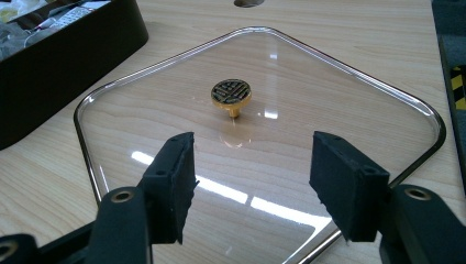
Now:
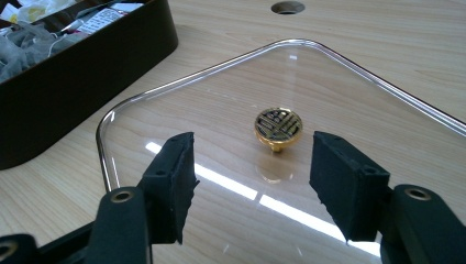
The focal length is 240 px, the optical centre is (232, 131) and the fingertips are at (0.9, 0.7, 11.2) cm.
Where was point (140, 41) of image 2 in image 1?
[111, 33]
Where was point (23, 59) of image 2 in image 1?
out of view
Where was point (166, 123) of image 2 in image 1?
[138, 104]
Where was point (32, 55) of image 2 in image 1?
[7, 49]
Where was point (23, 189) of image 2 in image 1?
[8, 169]
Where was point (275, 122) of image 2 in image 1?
[228, 90]
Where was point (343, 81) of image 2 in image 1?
[293, 59]
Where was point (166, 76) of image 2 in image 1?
[137, 66]
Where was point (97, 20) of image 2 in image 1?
[68, 17]
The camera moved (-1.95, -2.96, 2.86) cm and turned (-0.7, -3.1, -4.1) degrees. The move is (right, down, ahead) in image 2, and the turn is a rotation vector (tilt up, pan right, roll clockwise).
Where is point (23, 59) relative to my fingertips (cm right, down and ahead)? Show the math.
In image 1: out of view, so can't triangulate
Estimated depth: about 21.1 cm
Right of the camera: about -18.6 cm
Down from the camera: about -6.4 cm
From the fingertips = (right, down, depth) - fingertips = (-18.6, -6.4, 21.1) - (0.9, 0.7, 11.2) = (-19.5, -7.1, 9.9) cm
Between the fingers? no
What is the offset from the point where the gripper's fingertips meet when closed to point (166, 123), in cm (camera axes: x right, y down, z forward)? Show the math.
In image 1: (138, 104)
Lens distortion: small
With the camera's turn undone = (138, 104) rotated by (0.7, 3.1, 4.1) degrees = (155, 95)
Shift in y = 95 - 123 = -28 px
Pixels from centre = 95 - 131 = -36 px
Depth = (focal length * move down - pixels from centre * move ahead) / shift = (240 * (-2.96) - (-36) * 2.86) / (-28) = (-710.4 - (-102.96)) / (-28) = -607.44 / (-28) = 21.7 cm
Right of the camera = (x - centre x) * depth / focal length = (166 - 232) * 21.7 / 240 = -6.0 cm
Down from the camera = (y - centre y) * depth / focal length = (123 - 131) * 21.7 / 240 = -0.7 cm
From the fingertips = (right, down, depth) - fingertips = (-6.0, -0.7, 21.7) - (0.9, 0.7, 11.2) = (-6.9, -1.4, 10.5) cm
Between the fingers? no
